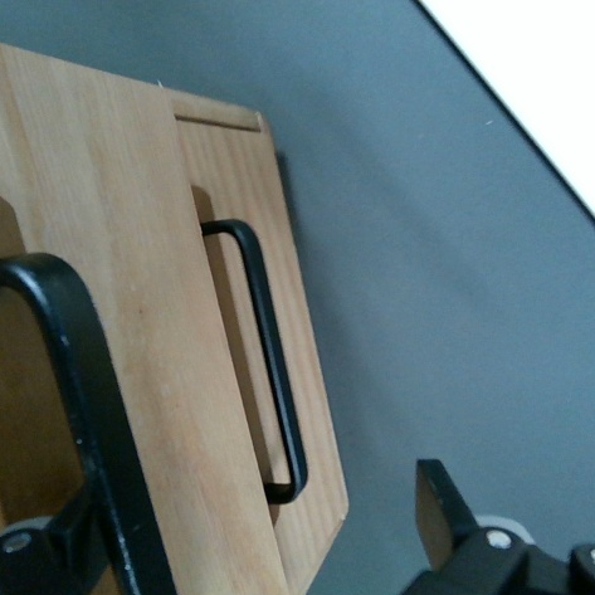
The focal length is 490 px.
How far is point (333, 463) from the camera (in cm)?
39.9
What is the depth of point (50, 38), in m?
0.44
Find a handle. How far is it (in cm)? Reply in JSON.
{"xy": [48, 283], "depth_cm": 11.1}
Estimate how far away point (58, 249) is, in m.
0.16
